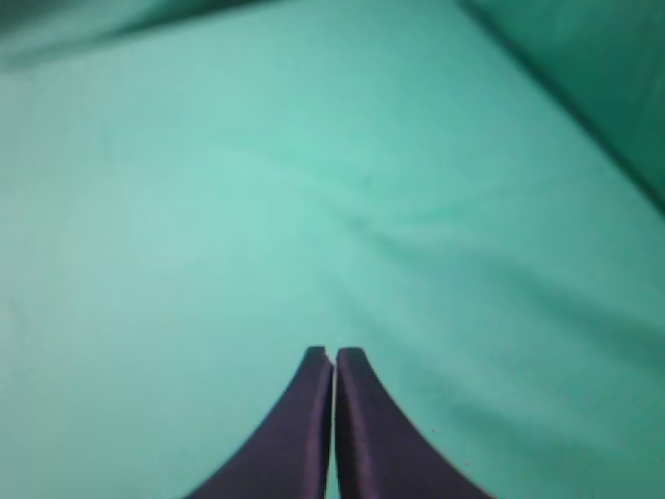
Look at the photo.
Is the separation between the spot at pixel 378,28 and the camera under 0.9 m? Yes or no?
yes
From where the camera sits, does the spot at pixel 53,114 lie nearer than the spot at pixel 296,332? Yes or no?
no
Depth reading at the spot at pixel 209,235?
roughly 0.354 m
Please tell me the depth of the spot at pixel 209,227 as seen from the camera.
roughly 0.357 m
Need depth of the spot at pixel 225,145 from the camera.
roughly 0.387 m
Would you say the spot at pixel 488,229 lies more than 0.8 m from where the camera is? Yes or no?
no
